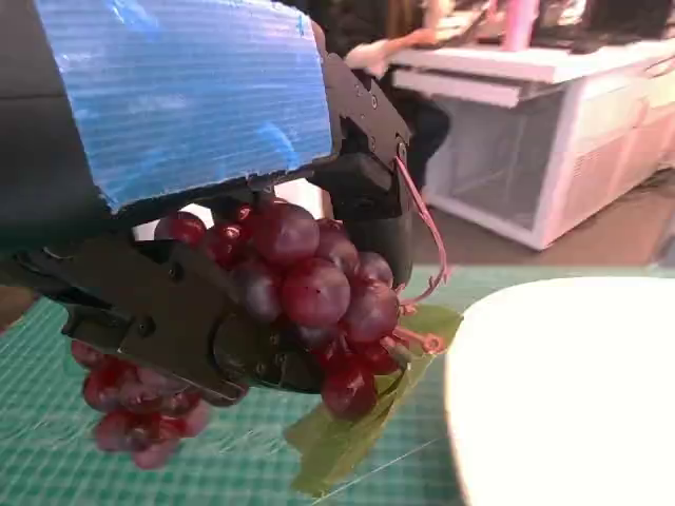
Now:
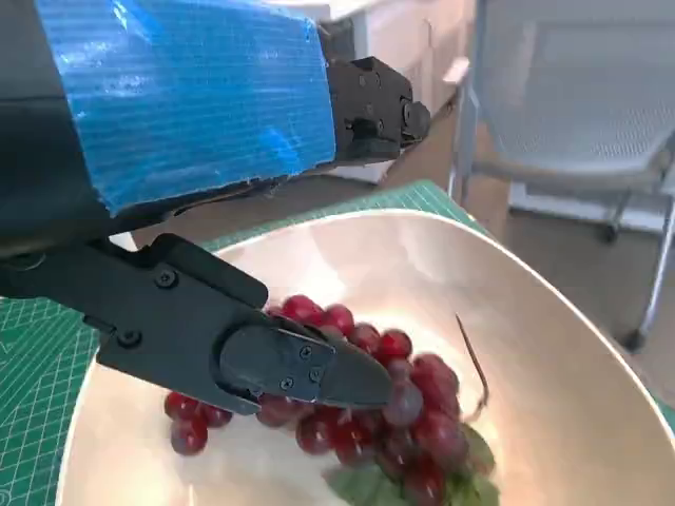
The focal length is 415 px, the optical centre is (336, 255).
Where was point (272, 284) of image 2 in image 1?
[565, 319]
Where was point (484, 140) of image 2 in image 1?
out of view
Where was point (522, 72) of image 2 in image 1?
out of view
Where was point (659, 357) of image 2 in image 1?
out of view
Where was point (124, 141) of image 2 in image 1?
on the gripper
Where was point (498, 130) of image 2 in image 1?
out of view
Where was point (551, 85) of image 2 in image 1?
out of view
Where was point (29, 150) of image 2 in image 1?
on the gripper
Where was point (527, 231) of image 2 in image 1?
out of view
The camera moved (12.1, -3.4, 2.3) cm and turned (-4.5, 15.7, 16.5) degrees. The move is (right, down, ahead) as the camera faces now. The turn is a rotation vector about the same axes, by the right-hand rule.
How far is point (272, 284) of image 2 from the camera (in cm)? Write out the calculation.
Same point in image 1: (565, 319)
Lens distortion: small
With the camera's turn undone = (565, 319) rotated by (4.5, -15.7, -16.5) degrees = (437, 236)
Shift in x = 437 - 272 = 165 px
Pixels from centre = 437 - 336 = 101 px
Depth = (focal length · move right - pixels from centre · move ahead) / shift = (415 · 12.1 - 101 · 2.3) / 165 = (5021.5 - 232.3) / 165 = 4789.2 / 165 = 29.0 cm
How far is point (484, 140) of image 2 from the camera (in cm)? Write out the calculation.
Same point in image 1: out of view, so can't triangulate
Depth ≈ 111.2 cm
